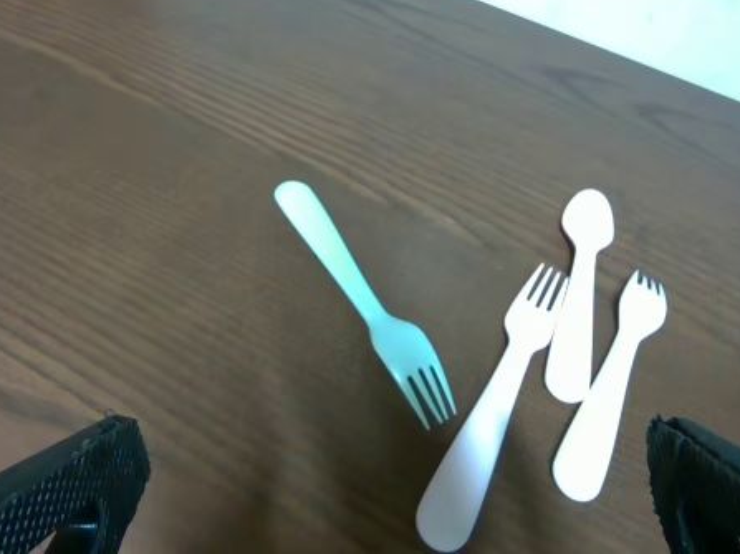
[request] What's the remaining forward stroke to the spoon near [583, 222]? Answer in a sentence.
[reply] The spoon near [583, 222] is 24.5 cm ahead.
[request] sideways offset the spoon near [583, 222] vs gripper
Answer in a sentence.
[reply] I'd say 12.2 cm to the right.
